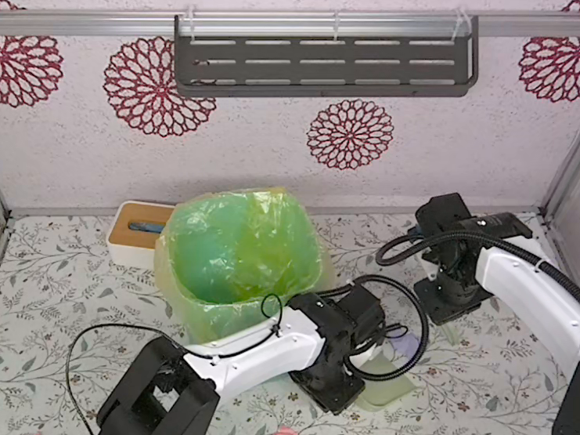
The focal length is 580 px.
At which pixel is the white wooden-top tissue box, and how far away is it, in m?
(134, 229), 1.140 m
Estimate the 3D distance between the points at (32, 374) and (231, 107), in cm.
59.8
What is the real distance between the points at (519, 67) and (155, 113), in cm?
66.3
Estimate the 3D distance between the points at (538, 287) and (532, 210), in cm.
76.1
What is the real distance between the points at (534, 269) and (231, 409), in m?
0.53
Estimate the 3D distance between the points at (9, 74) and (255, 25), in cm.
44.2
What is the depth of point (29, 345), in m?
1.03
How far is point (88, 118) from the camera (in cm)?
109.8
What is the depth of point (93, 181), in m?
1.21
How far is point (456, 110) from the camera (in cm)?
110.2
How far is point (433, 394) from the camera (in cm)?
97.7
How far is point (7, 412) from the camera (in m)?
0.95
